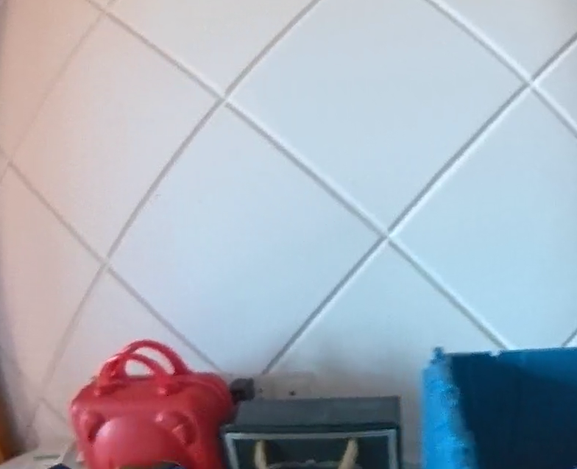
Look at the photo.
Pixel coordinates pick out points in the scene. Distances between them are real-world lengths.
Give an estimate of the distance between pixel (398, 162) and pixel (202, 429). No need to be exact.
574 millimeters.

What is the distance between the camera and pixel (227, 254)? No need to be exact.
891 millimeters.

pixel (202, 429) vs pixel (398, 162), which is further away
Pixel (398, 162).

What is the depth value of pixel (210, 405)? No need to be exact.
669 millimeters.

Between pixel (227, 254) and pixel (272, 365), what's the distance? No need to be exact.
238 millimeters.

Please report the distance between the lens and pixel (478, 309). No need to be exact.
802 millimeters.

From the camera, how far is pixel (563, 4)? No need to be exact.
738 millimeters.

